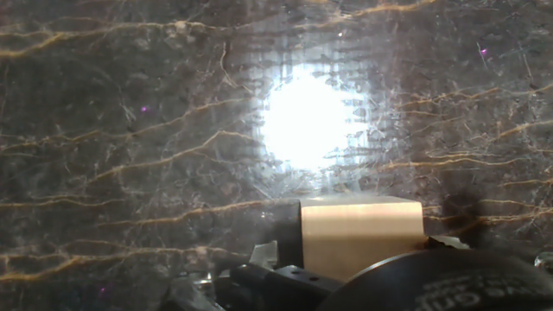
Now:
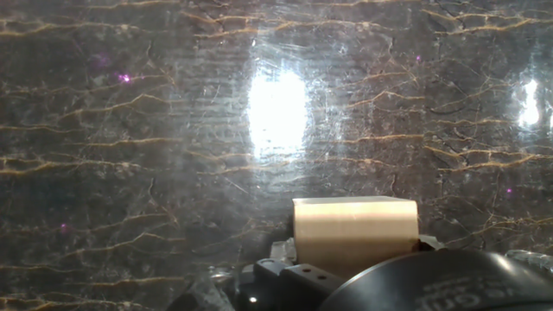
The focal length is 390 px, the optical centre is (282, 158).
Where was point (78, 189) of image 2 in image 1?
[126, 298]
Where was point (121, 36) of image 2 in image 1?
[176, 41]
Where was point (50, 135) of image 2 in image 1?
[75, 211]
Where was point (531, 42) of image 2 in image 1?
out of view
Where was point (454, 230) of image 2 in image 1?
out of view
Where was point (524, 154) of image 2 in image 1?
out of view
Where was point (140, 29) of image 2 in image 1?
[206, 26]
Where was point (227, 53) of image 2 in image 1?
[353, 49]
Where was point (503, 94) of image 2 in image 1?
out of view
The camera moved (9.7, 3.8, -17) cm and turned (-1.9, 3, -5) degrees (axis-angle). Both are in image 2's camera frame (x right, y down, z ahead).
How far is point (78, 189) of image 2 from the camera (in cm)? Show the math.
Match in image 1: (126, 298)
Lens distortion: small
Without the rotation = (126, 298) rotated by (1.9, -3, 5) degrees = (92, 272)
Shift in y = 272 - 189 = 83 px
Pixels from centre = 272 - 158 = 114 px
Depth = (focal length * move down - pixels from centre * move ahead) / shift = (390 * 3.8 - 114 * (-17)) / 83 = (1482 - (-1938)) / 83 = 3420 / 83 = 41.2 cm
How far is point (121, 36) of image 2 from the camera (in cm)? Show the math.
Match in image 1: (176, 41)
Lens distortion: small
Without the rotation = (176, 41) rotated by (1.9, -3, 5) degrees = (164, 15)
Shift in x = 164 - 121 = 43 px
Pixels from centre = 164 - 282 = -118 px
Depth = (focal length * move right - pixels from centre * move ahead) / shift = (390 * 9.7 - (-118) * (-17)) / 43 = (3783 - 2006) / 43 = 1777 / 43 = 41.3 cm
